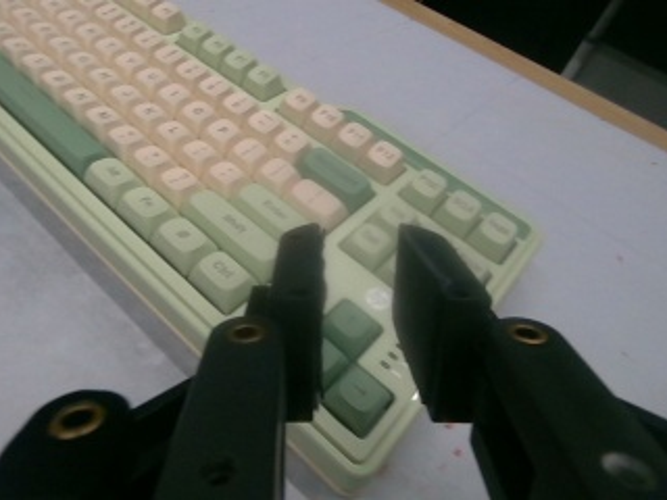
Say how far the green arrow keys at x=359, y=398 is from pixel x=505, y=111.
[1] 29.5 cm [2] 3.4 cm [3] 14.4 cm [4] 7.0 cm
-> [1]
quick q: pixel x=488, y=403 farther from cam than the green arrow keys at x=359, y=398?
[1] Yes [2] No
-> [2]
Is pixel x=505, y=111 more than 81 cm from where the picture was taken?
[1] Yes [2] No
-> [2]
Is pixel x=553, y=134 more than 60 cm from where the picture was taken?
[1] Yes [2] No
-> [2]
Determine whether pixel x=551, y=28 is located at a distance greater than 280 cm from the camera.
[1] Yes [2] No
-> [2]
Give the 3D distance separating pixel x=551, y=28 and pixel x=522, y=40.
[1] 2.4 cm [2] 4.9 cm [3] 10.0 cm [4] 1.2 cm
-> [3]
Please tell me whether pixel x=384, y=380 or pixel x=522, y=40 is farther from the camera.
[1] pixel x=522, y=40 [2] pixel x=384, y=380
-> [1]
